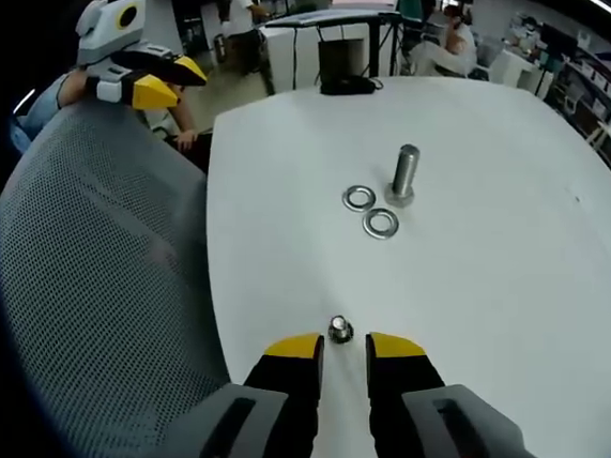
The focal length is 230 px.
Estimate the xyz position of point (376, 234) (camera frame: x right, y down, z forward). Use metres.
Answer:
(0.069, 0.006, 0.215)

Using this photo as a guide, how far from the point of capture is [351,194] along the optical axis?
0.249 metres

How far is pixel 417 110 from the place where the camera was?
34.4 centimetres

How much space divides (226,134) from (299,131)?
14.4 cm

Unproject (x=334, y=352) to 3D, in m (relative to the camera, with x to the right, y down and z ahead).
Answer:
(0.021, 0.100, 0.163)

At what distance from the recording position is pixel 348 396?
14.1 cm

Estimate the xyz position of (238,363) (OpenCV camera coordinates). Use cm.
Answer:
(-6.3, 11.7, 16.9)

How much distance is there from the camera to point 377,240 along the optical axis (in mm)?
213

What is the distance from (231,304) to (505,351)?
0.268 m

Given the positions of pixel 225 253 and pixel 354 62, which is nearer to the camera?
pixel 225 253

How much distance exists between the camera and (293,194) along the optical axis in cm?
26.3

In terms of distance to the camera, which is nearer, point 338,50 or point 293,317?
point 293,317

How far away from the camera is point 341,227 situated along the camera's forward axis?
0.227 meters

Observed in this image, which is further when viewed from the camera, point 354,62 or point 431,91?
point 354,62

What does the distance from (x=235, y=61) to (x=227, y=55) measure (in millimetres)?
483

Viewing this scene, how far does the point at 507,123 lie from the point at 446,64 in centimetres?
179.3

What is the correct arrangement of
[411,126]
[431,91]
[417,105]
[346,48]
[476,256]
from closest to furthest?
[476,256], [411,126], [417,105], [431,91], [346,48]

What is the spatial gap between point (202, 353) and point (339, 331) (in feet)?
0.469

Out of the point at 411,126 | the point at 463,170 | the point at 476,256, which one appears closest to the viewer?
the point at 476,256

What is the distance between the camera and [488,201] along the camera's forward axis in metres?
0.215

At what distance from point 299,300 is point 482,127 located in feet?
1.455

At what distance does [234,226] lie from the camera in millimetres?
251

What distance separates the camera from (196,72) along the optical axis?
0.563 ft
